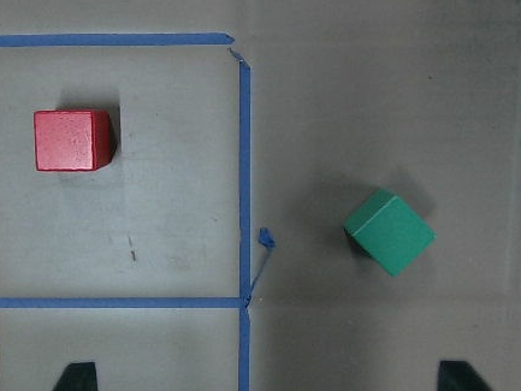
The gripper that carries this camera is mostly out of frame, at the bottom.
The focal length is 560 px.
**Question:** How far is the red block in front of your fingers, counting only the direction they point?
**Answer:** 291 millimeters

**Question:** From the hand camera, give the red block's vertical offset from the gripper centerline.
**Answer:** 51 millimeters up

**Question:** How far must the arm move sideways so the gripper is aligned with the red block?
**Answer:** 137 millimeters left

